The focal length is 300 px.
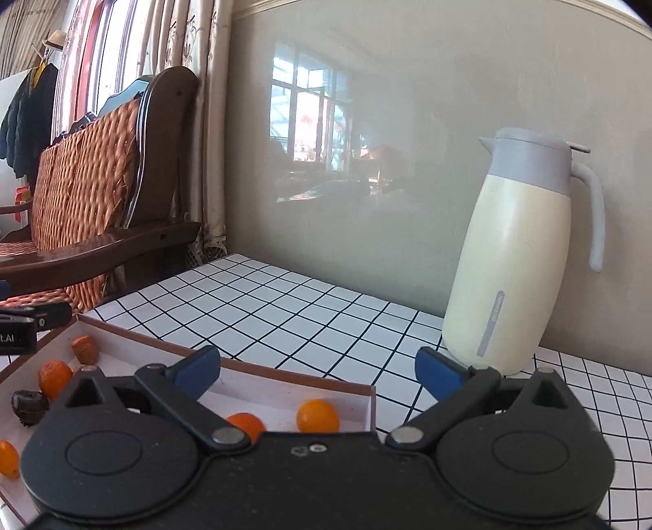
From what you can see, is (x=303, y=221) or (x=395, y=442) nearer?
(x=395, y=442)

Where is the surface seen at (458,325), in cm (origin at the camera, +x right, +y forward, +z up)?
(16.1, 32.8, -5.5)

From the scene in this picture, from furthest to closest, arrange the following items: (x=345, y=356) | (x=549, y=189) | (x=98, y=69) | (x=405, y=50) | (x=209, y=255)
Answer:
1. (x=98, y=69)
2. (x=209, y=255)
3. (x=405, y=50)
4. (x=345, y=356)
5. (x=549, y=189)

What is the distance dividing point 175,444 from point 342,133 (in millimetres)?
506

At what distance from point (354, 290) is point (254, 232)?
249 millimetres

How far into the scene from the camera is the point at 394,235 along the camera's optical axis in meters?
0.476

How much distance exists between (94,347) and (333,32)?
59.6cm

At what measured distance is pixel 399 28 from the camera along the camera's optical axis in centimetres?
35.2

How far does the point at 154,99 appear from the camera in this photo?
45.1 cm

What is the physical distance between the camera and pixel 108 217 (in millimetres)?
508

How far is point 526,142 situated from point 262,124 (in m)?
0.478

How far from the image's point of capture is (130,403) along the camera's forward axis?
7.4cm

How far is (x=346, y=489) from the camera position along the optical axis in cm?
4.4

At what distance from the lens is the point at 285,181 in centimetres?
55.5

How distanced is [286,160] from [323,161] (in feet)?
0.266

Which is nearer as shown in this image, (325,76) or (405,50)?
(405,50)

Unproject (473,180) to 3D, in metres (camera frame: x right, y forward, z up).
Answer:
(0.221, 0.385, 0.142)

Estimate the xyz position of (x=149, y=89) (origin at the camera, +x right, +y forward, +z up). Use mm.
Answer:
(-338, 446, 376)

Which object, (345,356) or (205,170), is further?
(205,170)

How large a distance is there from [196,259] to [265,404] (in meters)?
0.494

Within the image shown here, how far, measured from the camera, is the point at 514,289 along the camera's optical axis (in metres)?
0.267

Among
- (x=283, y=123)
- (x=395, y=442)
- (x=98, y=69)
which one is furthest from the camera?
(x=98, y=69)

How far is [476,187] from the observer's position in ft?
1.265
